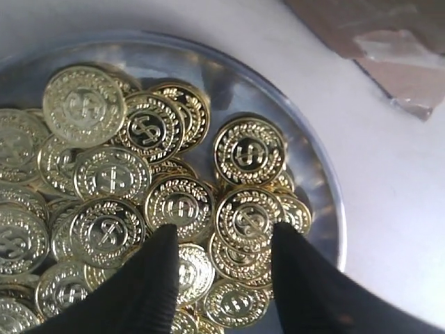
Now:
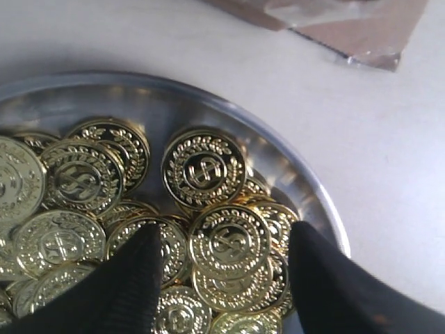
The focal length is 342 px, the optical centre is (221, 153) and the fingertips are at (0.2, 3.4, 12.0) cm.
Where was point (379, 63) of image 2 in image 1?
[415, 111]
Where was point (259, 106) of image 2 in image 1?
[308, 114]
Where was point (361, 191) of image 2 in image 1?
[368, 215]
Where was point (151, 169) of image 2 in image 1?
[206, 138]
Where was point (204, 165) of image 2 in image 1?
[250, 149]
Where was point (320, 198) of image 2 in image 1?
[337, 211]
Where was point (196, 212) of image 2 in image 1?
[230, 186]
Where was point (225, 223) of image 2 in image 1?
[252, 203]
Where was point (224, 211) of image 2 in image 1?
[254, 192]
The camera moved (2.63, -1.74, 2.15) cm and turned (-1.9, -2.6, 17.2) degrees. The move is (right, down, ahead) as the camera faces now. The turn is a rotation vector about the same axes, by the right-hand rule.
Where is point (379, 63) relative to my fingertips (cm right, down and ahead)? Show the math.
In image 1: (415, 111)
Lens distortion: small
With the camera's turn undone = (415, 111) rotated by (1.9, 2.6, -17.2) degrees = (414, 38)
Disparity in x = 414 - 379 = 35 px
Pixels from centre = 414 - 221 = 193 px
Depth = (focal length × move right - pixels from centre × move ahead) / disparity = (342 × 2.63 - 193 × 2.15) / 35 = (899.46 - 414.95) / 35 = 484.51 / 35 = 13.8 cm
Right of the camera = (x - centre x) × depth / focal length = (379 - 221) × 13.8 / 342 = 6.4 cm
Down from the camera = (y - centre y) × depth / focal length = (63 - 153) × 13.8 / 342 = -3.6 cm
From the fingertips = (right, down, depth) - fingertips = (6.4, -3.6, 13.8) - (0.2, 3.4, 12.0) = (6.2, -7.0, 1.8) cm
Is that point where the fingertips would close? no
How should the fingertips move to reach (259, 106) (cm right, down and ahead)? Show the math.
In image 1: (308, 114)
Lens distortion: small
With the camera's turn undone = (308, 114) rotated by (1.9, 2.6, -17.2) degrees = (308, 75)
Disparity in x = 308 - 259 = 49 px
Pixels from centre = 308 - 221 = 87 px
Depth = (focal length × move right - pixels from centre × move ahead) / disparity = (342 × 2.63 - 87 × 2.15) / 49 = (899.46 - 187.05) / 49 = 712.41 / 49 = 14.5 cm
Right of the camera = (x - centre x) × depth / focal length = (259 - 221) × 14.5 / 342 = 1.6 cm
Down from the camera = (y - centre y) × depth / focal length = (106 - 153) × 14.5 / 342 = -2.0 cm
From the fingertips = (right, down, depth) - fingertips = (1.6, -2.0, 14.5) - (0.2, 3.4, 12.0) = (1.4, -5.4, 2.5) cm
Is that point where the fingertips would close? no
